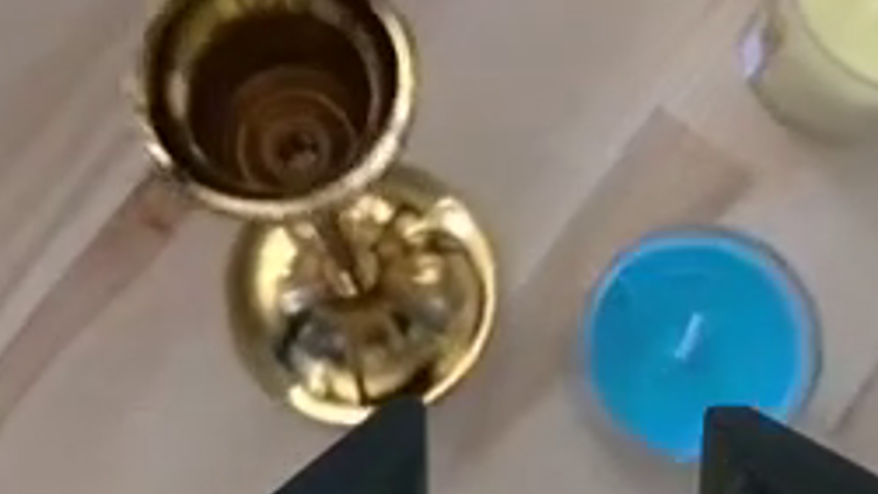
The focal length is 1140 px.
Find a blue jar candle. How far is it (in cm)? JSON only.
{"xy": [694, 338], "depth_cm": 24.8}
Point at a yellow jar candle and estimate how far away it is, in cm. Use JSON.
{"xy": [872, 1], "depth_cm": 26.1}
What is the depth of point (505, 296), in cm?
28.6
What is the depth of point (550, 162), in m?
0.292
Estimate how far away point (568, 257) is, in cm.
28.8
